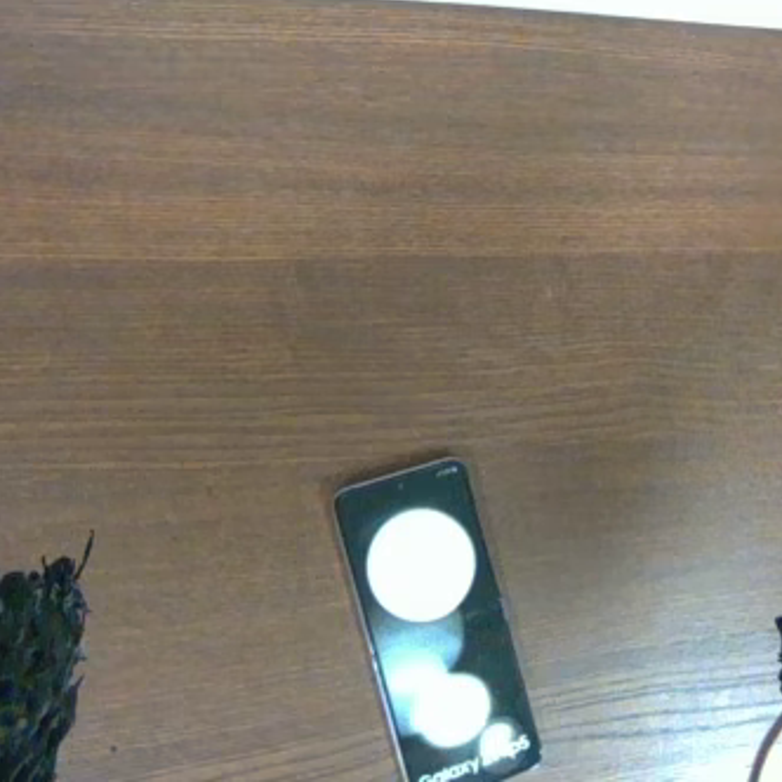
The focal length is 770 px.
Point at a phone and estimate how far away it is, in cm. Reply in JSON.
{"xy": [429, 597], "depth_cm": 38.9}
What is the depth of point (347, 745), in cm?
37.5
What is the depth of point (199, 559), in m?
0.369
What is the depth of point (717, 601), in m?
0.432
